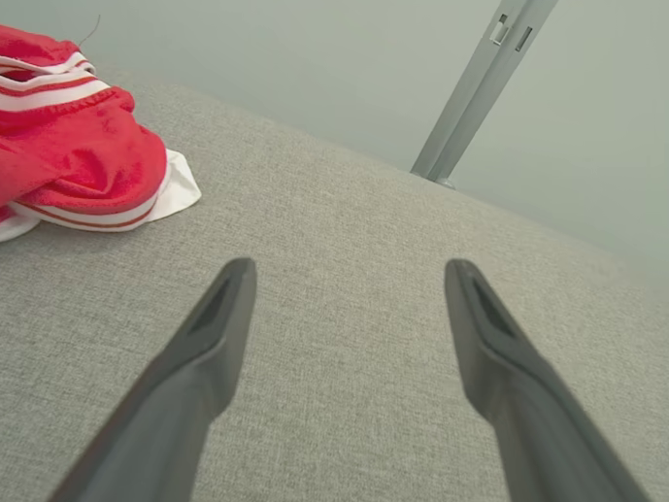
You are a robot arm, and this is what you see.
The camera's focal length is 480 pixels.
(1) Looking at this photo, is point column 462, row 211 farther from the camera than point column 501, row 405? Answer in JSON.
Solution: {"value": true}
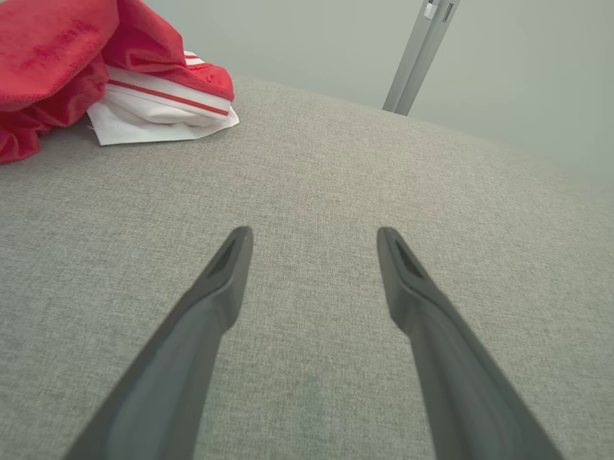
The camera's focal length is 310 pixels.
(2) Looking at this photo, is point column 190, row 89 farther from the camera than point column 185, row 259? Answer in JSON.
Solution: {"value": true}
